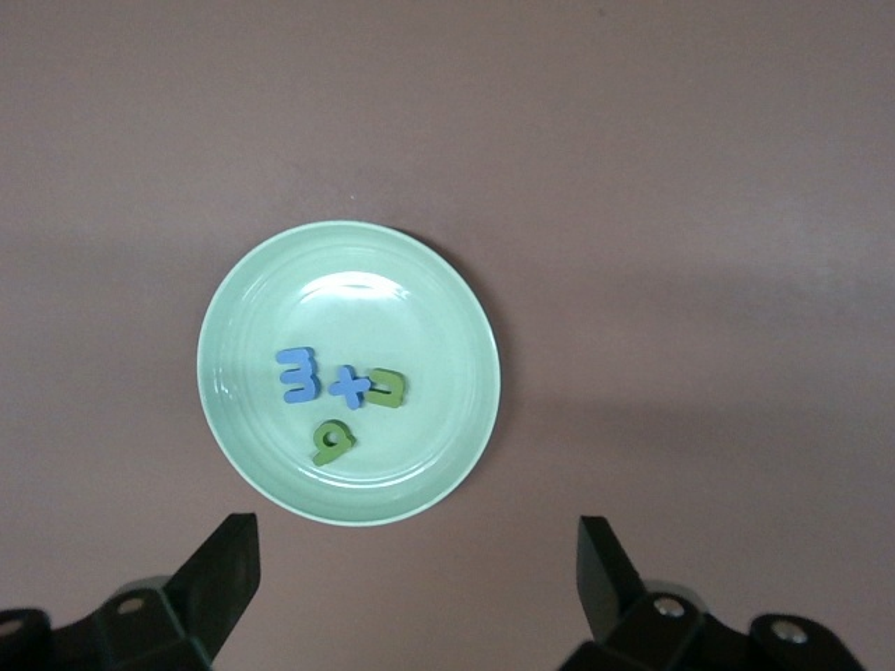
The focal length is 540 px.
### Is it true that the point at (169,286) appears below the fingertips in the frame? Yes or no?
No.

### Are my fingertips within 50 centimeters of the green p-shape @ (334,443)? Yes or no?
Yes.

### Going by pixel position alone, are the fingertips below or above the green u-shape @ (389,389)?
In the picture, the fingertips are below the green u-shape @ (389,389).

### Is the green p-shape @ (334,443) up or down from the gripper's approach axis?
Move down.

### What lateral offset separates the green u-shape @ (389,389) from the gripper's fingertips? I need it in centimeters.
That's 3.2 centimeters to the left.

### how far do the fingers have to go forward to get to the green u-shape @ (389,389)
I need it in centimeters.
About 20.5 centimeters, forward only.

